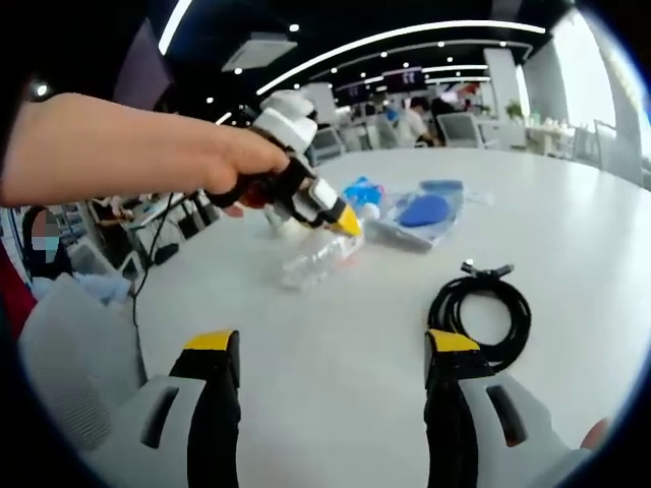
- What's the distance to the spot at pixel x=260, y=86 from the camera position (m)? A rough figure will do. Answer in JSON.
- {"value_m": 4.13}
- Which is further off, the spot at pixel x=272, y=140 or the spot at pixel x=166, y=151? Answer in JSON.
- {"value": "spot at pixel x=272, y=140"}
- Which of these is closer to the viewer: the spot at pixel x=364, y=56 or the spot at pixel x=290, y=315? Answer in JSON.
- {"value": "spot at pixel x=290, y=315"}
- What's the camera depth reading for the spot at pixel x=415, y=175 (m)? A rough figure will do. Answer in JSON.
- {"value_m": 0.56}
